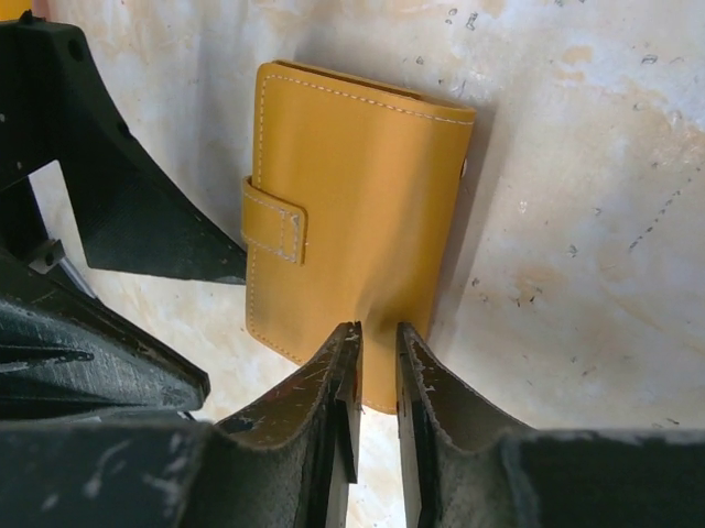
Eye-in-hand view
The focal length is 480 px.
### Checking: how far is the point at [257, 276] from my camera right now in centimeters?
Roughly 18 centimeters.

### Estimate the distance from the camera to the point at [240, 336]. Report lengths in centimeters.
Roughly 25 centimeters.

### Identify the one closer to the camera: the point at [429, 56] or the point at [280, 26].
The point at [429, 56].

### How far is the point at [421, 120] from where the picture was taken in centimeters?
Roughly 12 centimeters.

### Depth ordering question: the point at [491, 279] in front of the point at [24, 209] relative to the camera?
Yep.

